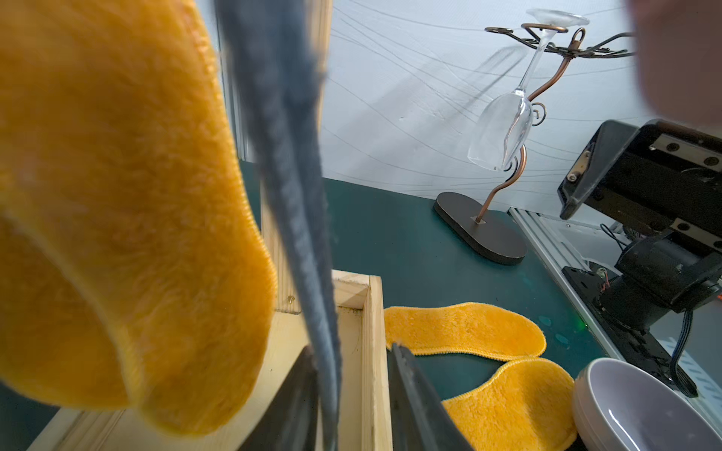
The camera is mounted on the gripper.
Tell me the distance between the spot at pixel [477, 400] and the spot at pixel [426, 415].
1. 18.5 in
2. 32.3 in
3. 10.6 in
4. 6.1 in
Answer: 3.
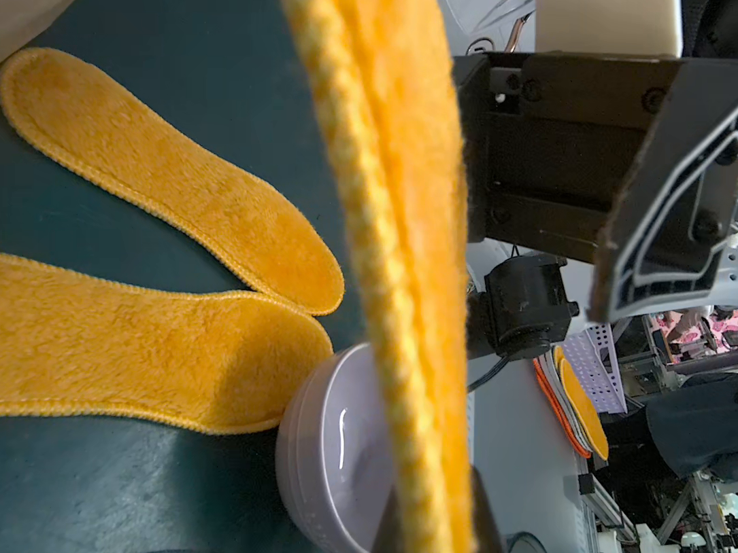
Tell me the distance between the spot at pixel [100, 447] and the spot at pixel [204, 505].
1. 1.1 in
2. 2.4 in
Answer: 2.
